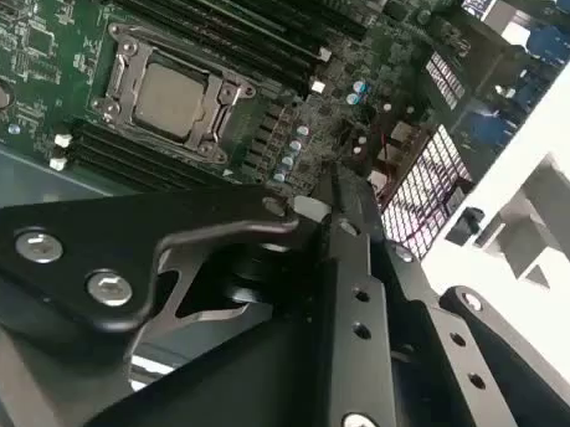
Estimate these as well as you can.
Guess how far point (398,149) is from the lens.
339 mm.

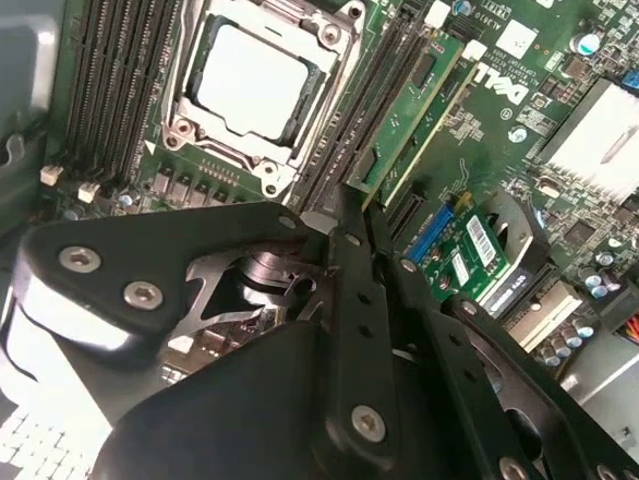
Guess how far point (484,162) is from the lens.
211 mm.

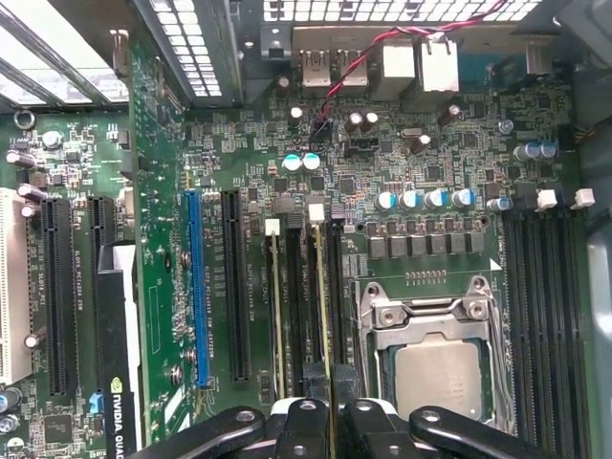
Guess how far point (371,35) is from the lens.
165 mm.

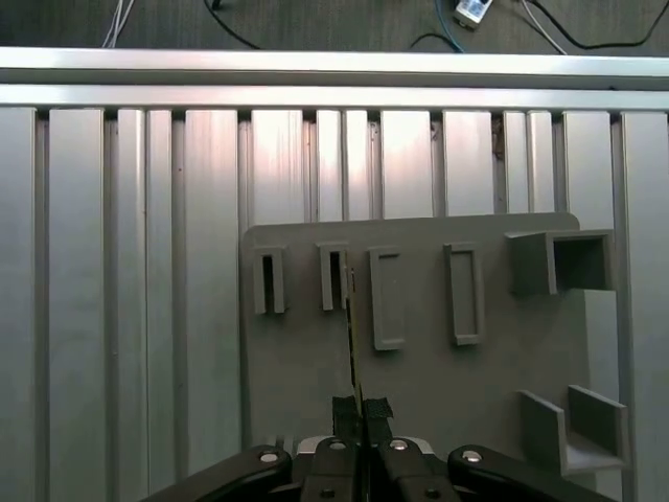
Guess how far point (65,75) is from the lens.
247 mm.

